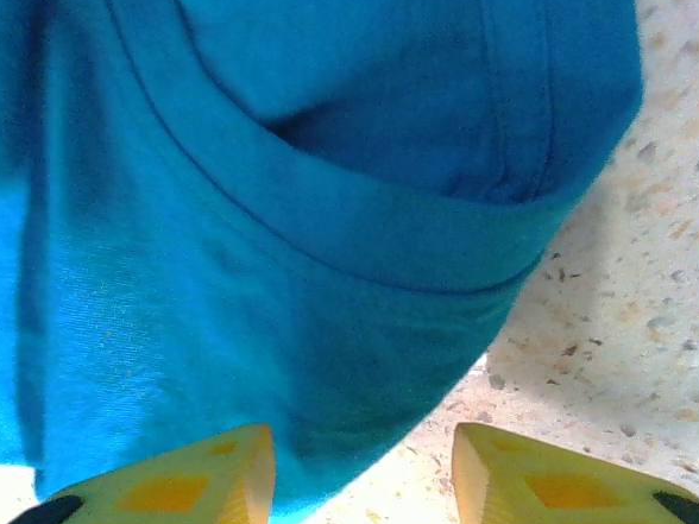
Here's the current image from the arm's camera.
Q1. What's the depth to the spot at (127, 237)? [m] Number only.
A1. 0.106

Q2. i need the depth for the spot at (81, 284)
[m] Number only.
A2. 0.105

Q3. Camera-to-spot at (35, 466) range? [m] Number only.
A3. 0.128

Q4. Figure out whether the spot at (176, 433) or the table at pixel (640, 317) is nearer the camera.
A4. table at pixel (640, 317)

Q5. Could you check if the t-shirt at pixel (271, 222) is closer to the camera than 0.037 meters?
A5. no

